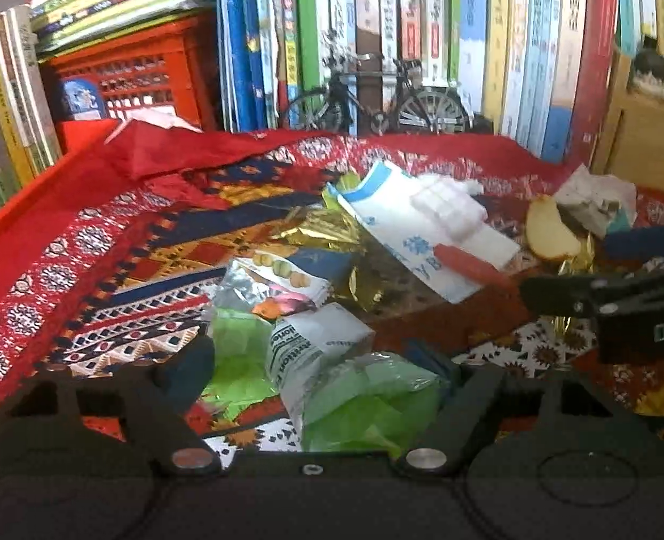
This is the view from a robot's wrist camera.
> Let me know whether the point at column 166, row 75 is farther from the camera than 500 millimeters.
no
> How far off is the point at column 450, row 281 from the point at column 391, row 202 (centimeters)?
7.3 centimeters
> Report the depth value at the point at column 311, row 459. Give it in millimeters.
63 millimeters
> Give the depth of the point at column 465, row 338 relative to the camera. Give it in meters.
0.201 meters
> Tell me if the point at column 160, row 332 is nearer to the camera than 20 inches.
yes
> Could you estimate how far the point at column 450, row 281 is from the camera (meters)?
0.201 meters
